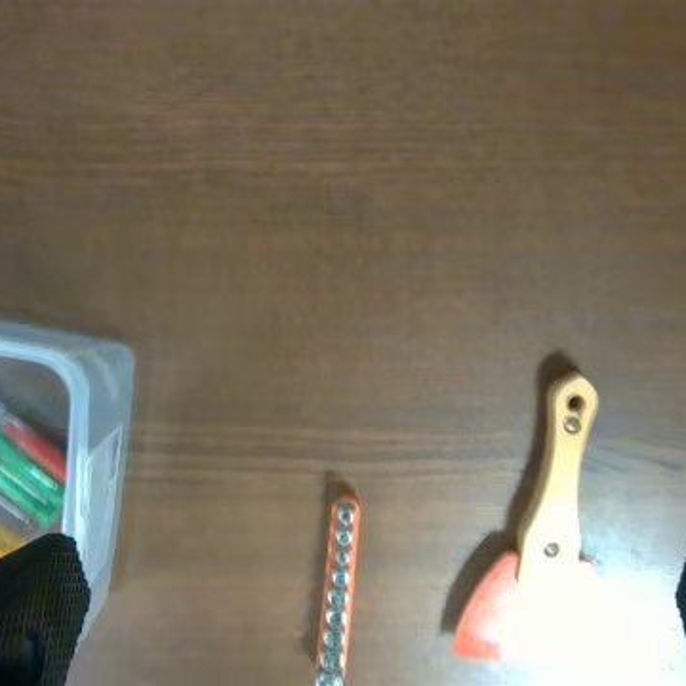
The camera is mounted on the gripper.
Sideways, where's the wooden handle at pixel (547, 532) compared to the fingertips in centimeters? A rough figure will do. right: 10 centimetres
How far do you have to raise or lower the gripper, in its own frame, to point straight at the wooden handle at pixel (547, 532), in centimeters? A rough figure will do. down: 18 centimetres
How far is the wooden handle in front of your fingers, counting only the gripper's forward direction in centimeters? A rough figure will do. approx. 21 centimetres
